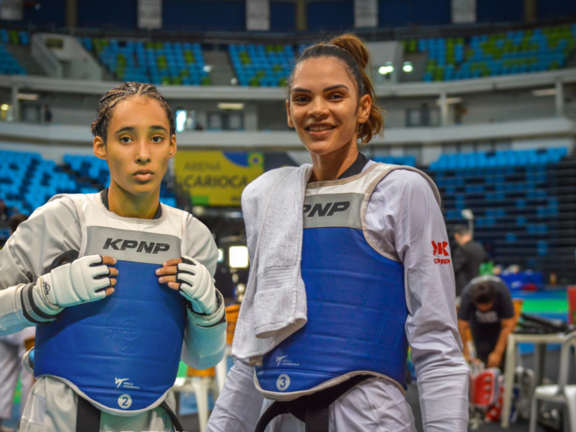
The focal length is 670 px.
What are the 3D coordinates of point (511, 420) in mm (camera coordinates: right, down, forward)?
(1850, 1686, 5513)

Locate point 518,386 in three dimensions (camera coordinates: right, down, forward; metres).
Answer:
(1.96, 1.45, 5.68)

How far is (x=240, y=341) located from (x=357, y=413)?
357 mm

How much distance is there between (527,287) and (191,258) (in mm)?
17068

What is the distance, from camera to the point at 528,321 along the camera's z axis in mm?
5814

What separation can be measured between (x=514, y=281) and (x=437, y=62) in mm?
10199

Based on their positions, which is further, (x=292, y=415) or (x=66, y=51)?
(x=66, y=51)

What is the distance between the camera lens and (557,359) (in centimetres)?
840

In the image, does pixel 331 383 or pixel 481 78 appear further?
pixel 481 78

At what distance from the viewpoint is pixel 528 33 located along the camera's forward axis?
2438 centimetres

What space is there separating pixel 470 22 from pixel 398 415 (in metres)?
26.6

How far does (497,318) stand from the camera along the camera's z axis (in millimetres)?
5649

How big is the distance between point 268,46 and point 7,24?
9.39 m

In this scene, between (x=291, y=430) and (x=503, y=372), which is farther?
(x=503, y=372)

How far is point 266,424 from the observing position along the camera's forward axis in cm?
159

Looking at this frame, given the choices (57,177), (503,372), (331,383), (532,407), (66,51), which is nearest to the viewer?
(331,383)

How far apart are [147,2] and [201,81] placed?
525cm

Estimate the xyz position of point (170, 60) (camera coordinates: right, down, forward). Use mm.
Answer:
(-4319, -5700, 24442)

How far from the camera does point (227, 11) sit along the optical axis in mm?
27197

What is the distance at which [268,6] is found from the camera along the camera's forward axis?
87.8 ft

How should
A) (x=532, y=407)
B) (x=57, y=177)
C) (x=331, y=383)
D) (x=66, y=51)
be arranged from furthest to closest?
(x=66, y=51) > (x=57, y=177) > (x=532, y=407) > (x=331, y=383)

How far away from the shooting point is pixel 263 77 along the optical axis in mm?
23998

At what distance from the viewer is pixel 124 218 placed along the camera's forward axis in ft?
5.81
